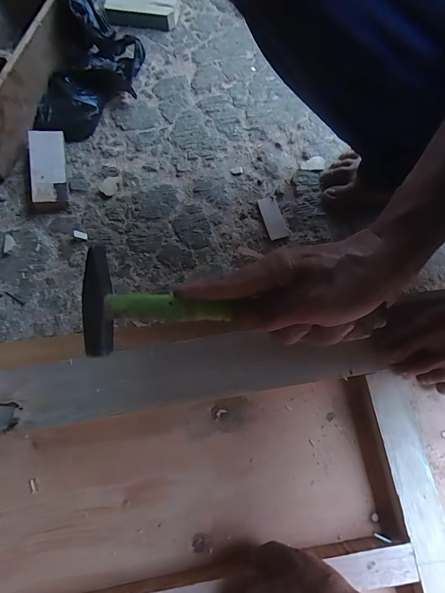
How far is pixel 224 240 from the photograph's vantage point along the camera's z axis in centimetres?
56.0

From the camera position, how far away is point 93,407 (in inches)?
15.64

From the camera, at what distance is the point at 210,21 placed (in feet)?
2.23

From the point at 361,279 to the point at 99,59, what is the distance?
0.59 metres

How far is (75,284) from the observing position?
1.766 ft

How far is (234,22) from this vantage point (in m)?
0.69

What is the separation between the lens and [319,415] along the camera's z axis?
0.42 meters

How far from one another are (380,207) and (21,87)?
577 millimetres

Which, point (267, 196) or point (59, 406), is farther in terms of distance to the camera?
point (267, 196)

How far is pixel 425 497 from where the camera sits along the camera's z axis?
36.6cm

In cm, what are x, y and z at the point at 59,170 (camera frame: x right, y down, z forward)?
(-25.6, -19.8, 57.2)

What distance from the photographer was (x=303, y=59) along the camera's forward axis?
40.6 centimetres

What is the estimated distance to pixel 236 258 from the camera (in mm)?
555

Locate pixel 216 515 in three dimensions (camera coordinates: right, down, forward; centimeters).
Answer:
(-0.7, 23.6, 39.3)

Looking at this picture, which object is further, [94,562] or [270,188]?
[270,188]

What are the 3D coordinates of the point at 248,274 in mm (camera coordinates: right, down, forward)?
(19, -17, 268)

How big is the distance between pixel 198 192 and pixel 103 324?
0.34 metres

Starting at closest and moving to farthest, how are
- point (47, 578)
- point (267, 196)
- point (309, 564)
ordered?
point (309, 564)
point (47, 578)
point (267, 196)

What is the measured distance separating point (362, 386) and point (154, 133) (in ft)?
1.66

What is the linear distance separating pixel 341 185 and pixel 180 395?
1.290 ft

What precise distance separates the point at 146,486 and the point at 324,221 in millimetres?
436

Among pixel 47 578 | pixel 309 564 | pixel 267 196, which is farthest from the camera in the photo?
pixel 267 196

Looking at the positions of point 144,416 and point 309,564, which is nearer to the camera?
point 309,564
